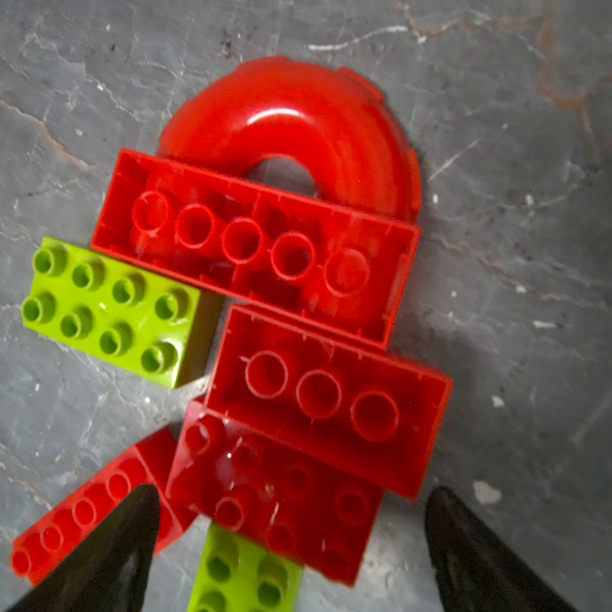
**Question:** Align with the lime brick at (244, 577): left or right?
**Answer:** left

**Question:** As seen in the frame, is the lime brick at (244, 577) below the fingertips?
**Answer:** yes

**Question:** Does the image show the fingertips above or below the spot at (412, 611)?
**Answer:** above

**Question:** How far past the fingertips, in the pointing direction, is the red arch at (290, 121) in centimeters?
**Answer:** ~6.1 cm

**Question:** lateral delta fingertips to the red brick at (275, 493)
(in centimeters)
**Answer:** left by 0.4 cm

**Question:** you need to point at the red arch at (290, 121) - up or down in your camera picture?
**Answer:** up

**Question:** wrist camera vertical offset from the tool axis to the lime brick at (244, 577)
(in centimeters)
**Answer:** down by 2.8 cm

